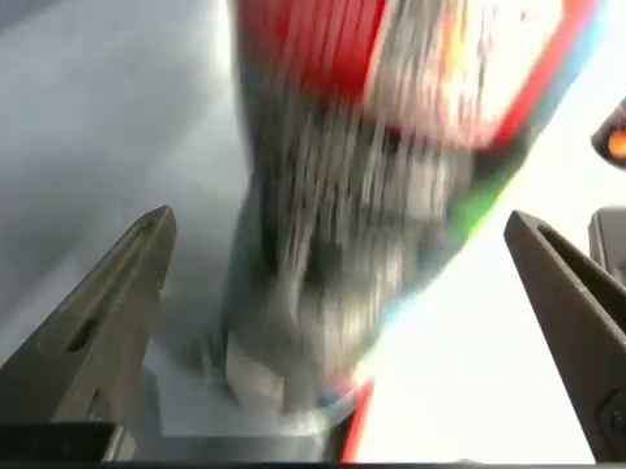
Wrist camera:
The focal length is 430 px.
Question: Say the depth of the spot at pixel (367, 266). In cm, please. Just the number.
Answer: 10.2

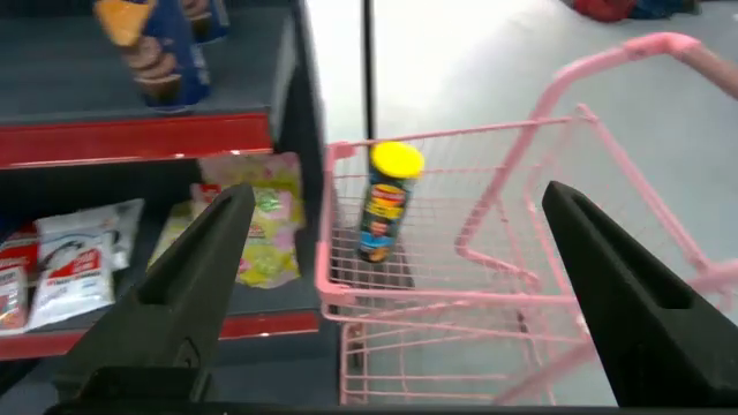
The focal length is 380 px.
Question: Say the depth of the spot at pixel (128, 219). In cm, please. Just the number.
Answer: 79.6

